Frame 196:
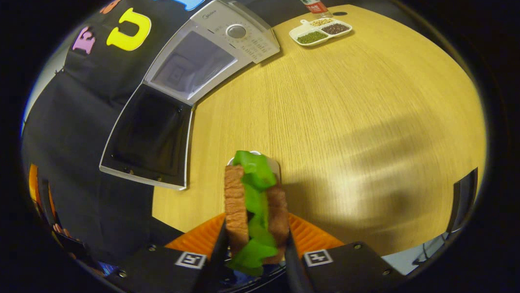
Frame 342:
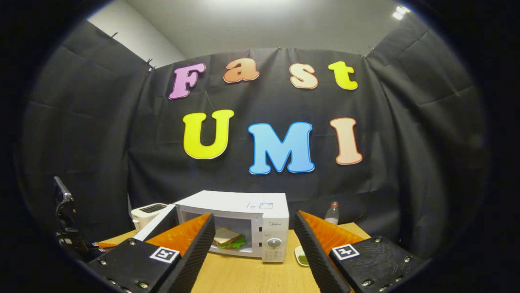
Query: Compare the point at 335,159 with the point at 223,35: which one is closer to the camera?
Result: point at 335,159
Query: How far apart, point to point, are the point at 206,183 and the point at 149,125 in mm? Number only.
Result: 634
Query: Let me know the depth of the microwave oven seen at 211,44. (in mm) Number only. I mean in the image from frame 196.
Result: 309
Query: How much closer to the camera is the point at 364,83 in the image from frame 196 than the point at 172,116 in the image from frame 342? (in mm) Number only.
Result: 715
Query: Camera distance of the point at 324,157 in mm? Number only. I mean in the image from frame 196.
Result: 192
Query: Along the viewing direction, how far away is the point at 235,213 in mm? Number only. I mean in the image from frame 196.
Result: 104
